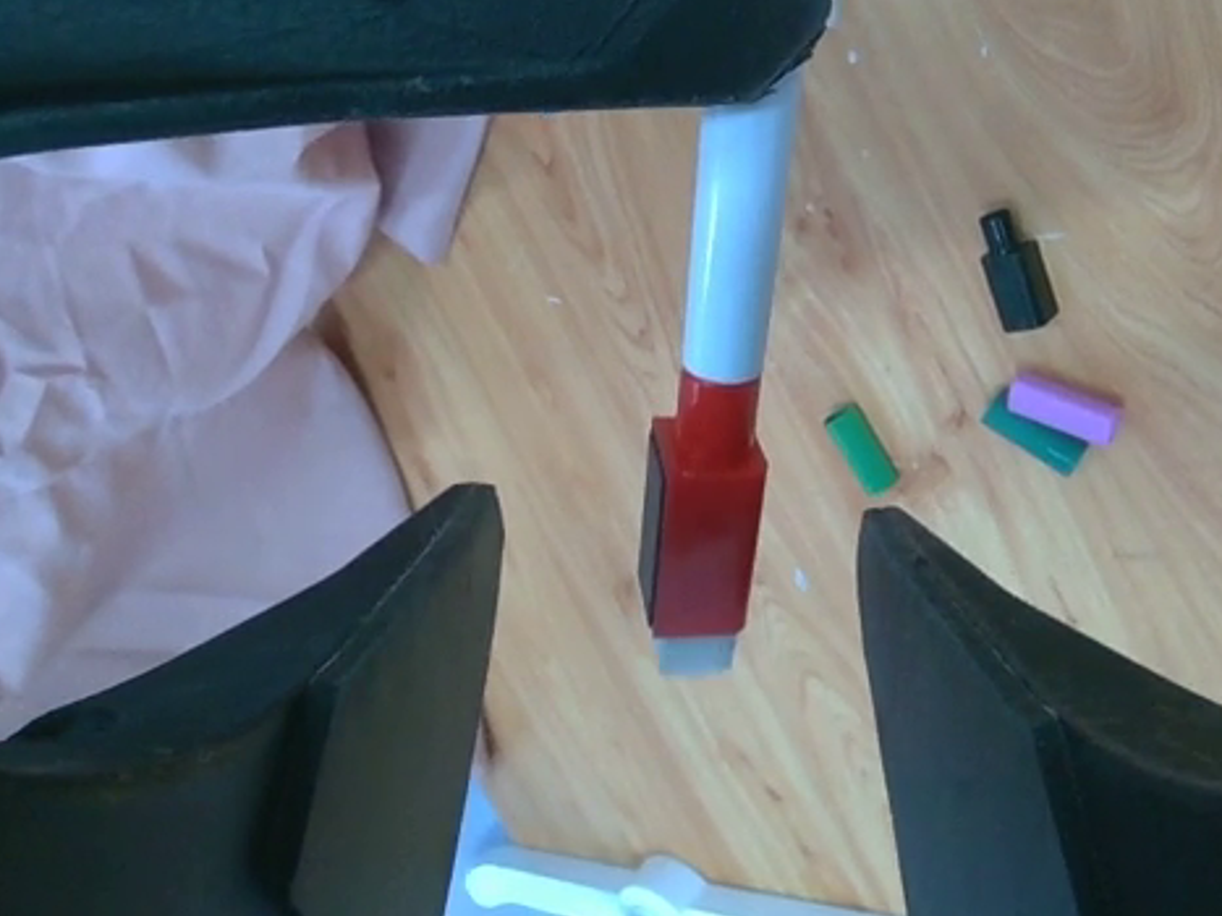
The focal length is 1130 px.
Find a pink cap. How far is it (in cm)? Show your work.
Pixel: (1047, 401)
Opposite edges: (1010, 388), (1118, 428)
Size in the image = √((1118 − 1010)² + (428 − 388)²) = 115 px
True size ≈ 3.1 cm
Distance = focal length × true size / size in the image = 1130 × 3.1 / 115 = 30.5 cm
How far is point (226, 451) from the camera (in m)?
0.528
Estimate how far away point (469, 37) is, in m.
0.094
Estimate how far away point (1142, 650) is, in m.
0.352
